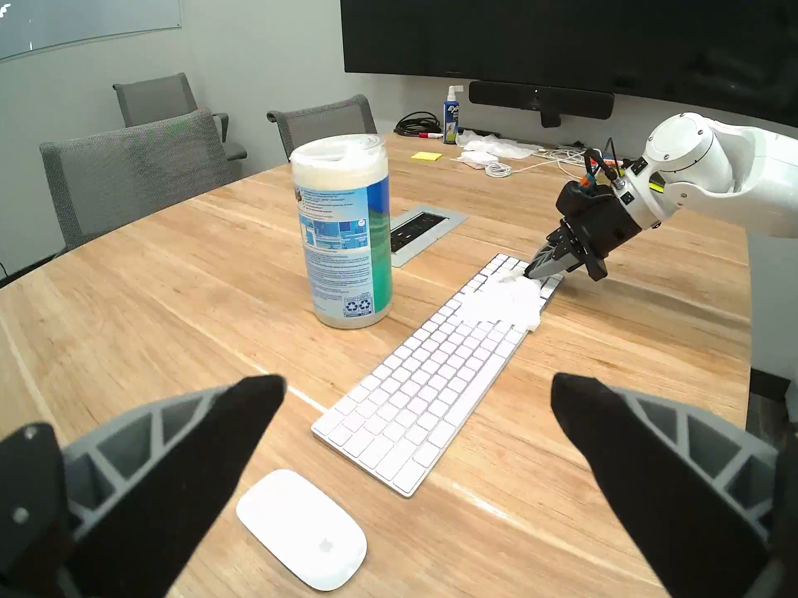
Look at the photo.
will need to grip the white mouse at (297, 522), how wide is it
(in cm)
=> 5.7
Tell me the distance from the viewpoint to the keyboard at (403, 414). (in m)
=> 0.383
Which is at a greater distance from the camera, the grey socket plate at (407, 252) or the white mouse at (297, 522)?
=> grey socket plate
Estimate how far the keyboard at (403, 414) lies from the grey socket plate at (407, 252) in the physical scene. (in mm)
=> 343
